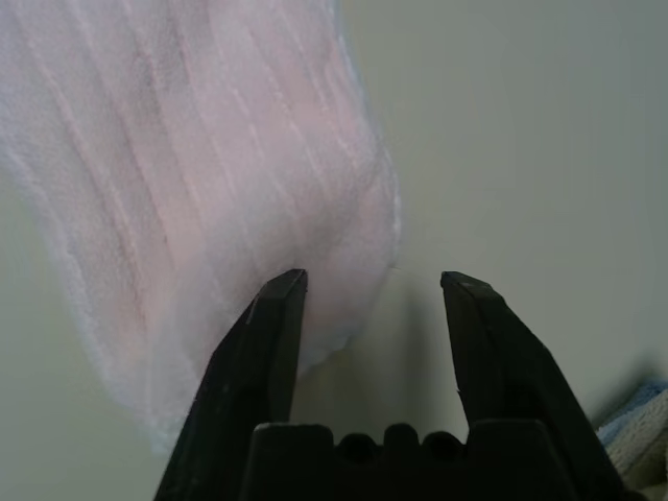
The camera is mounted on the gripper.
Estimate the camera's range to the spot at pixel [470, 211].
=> 8.0 inches.
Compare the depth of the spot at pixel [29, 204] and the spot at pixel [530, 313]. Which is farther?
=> The spot at pixel [530, 313].
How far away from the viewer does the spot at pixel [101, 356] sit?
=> 5.4 inches.
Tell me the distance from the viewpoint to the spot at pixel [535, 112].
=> 9.0 inches.
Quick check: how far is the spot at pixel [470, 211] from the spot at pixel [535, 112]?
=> 3.1 inches.
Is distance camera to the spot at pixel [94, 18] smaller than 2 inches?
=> Nope.
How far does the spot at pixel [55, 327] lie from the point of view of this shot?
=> 5.2 inches.
